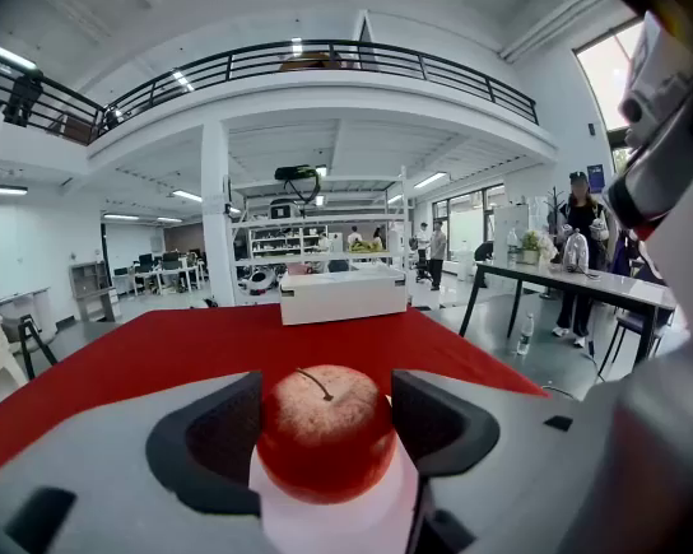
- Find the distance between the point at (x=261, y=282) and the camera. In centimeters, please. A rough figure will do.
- About 214 cm.
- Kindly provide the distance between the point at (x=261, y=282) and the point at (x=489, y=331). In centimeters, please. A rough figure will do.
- 257 cm or so.
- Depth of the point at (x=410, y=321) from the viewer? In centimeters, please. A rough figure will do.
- 35 cm, roughly.
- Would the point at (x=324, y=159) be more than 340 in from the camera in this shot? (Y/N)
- N
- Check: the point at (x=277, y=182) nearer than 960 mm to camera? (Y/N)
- N
